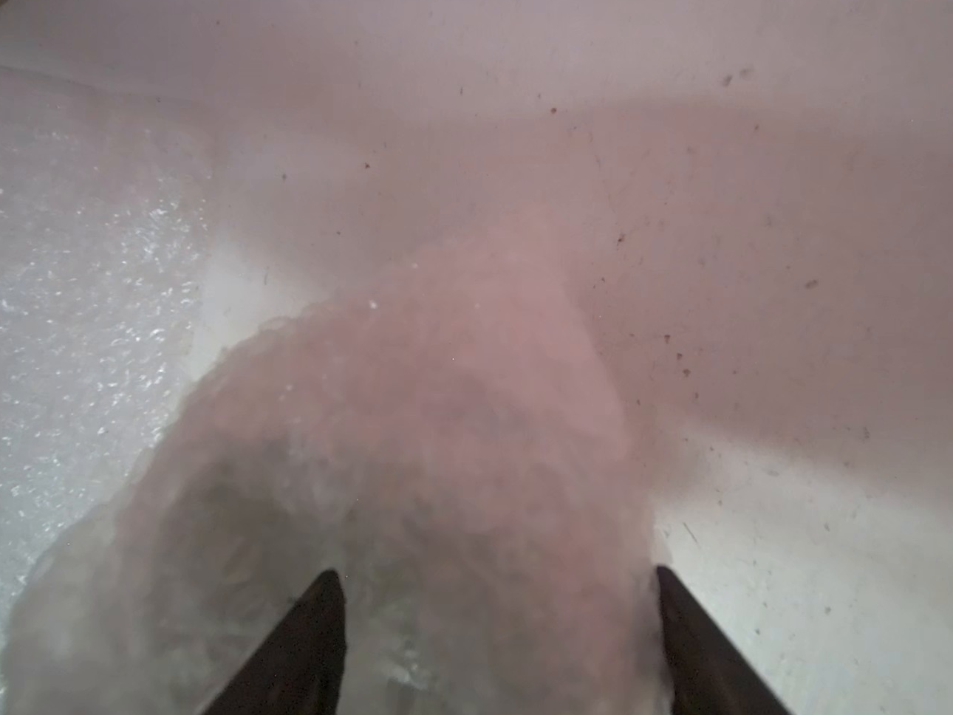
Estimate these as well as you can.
Prompt: How far would the fingers have to move in a straight line to touch the bubble wrap at pixel [7, 196]?
1: 28 centimeters 2: 19 centimeters 3: 12 centimeters
Response: 1

